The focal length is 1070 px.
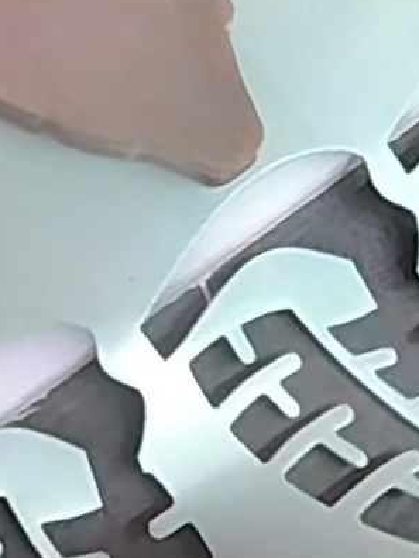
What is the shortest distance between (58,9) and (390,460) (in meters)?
0.228

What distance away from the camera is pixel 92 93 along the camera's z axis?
428 mm

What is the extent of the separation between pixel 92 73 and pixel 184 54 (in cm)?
3.8

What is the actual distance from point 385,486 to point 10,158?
204 mm

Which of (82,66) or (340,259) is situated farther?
(340,259)

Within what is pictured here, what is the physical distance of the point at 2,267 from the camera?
1.437 feet

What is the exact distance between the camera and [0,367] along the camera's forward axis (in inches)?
16.90

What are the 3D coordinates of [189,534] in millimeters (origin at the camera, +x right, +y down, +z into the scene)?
(-8, 101, 428)

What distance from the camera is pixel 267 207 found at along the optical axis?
45.3cm

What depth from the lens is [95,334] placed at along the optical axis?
0.432m

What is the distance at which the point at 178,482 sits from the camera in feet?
1.397

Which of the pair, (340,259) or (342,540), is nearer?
(342,540)

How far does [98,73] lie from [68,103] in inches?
0.67

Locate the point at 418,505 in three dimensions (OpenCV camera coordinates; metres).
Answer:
(0.081, 0.088, 0.428)

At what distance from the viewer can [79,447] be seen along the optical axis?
0.439m

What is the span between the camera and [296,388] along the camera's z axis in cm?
44.5

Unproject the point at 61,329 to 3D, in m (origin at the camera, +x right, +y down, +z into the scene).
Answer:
(-0.060, 0.020, 0.432)

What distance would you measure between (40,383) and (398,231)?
16.5 centimetres

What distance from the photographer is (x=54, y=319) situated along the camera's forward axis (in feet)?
1.420

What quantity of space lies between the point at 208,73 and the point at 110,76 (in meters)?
0.039
